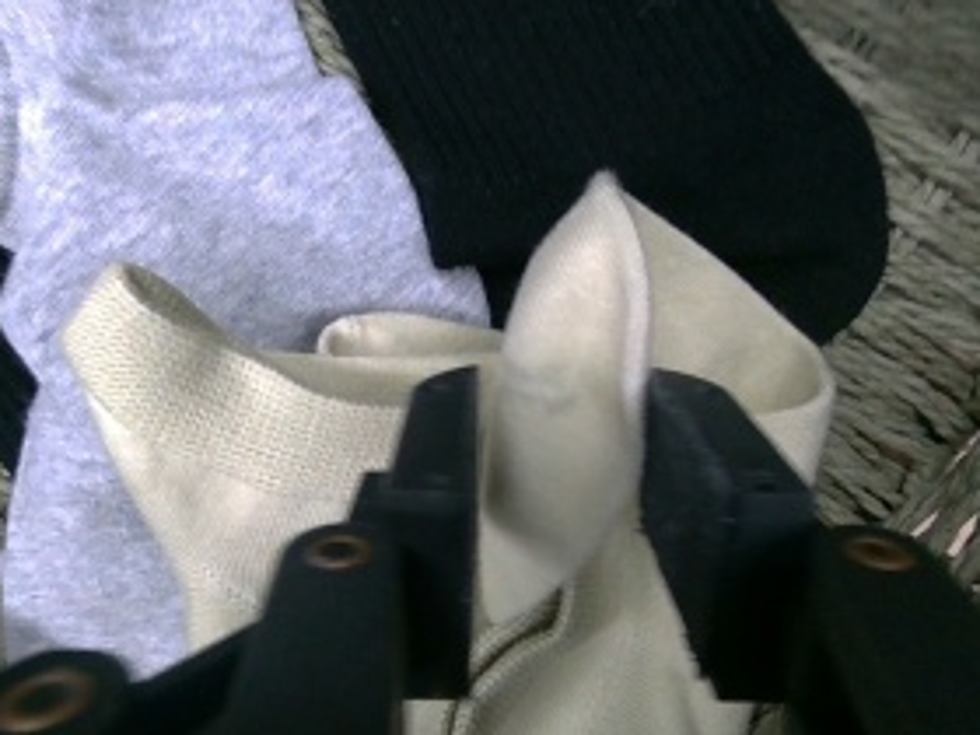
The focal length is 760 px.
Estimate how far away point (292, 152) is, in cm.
14.0
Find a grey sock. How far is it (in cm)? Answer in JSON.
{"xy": [145, 134], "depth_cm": 13.6}
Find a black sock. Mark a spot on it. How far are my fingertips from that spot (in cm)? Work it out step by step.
Where the fingertips would meet: at (555, 429), depth ≈ 11.2 cm
Black sock: at (551, 75), depth ≈ 14.0 cm
Forward = object depth - fingertip depth = 14.0 - 11.2 = 2.8 cm
Right of the fingertips ≈ 0.1 cm
Down from the fingertips ≈ -6.4 cm
Distance = √(forward² + right² + down²) = √(2.8² + 0.1² + (-6.4)²) = 7.0 cm
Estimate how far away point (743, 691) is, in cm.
7.8
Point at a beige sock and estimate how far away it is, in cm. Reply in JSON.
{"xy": [246, 432], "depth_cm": 11.7}
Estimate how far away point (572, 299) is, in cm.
9.5
